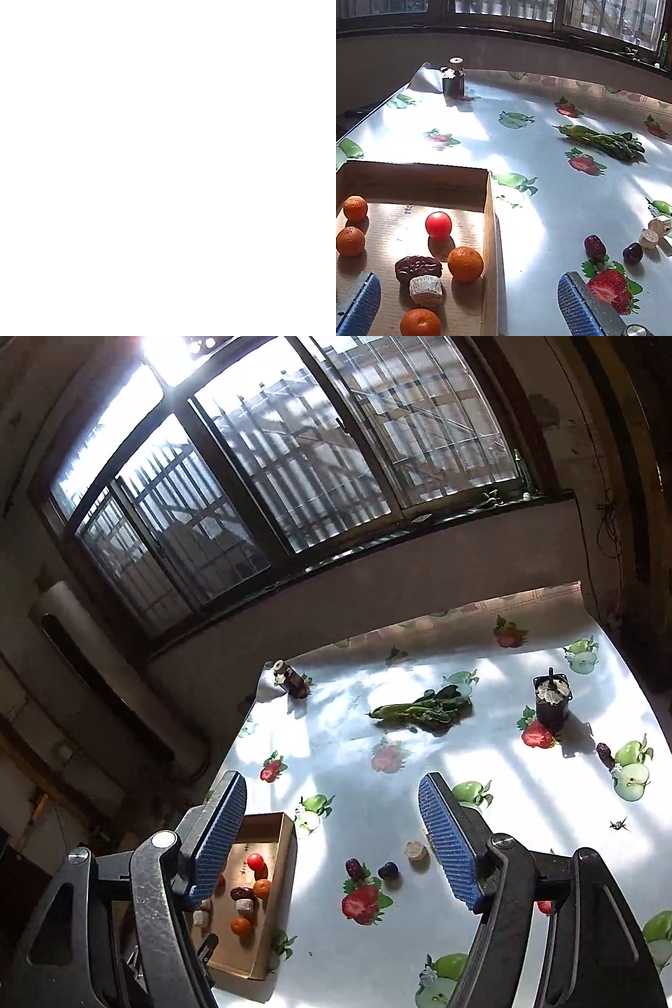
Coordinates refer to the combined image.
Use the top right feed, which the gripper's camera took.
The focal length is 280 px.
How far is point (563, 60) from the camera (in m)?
1.170
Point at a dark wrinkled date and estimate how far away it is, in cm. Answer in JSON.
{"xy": [418, 267], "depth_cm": 25.1}
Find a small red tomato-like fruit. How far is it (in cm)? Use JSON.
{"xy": [438, 224], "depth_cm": 29.7}
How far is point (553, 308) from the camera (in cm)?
25.2
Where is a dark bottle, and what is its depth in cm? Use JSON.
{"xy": [454, 77], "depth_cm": 64.9}
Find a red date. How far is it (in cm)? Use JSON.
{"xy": [595, 246], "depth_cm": 29.5}
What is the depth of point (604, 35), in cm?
113.5
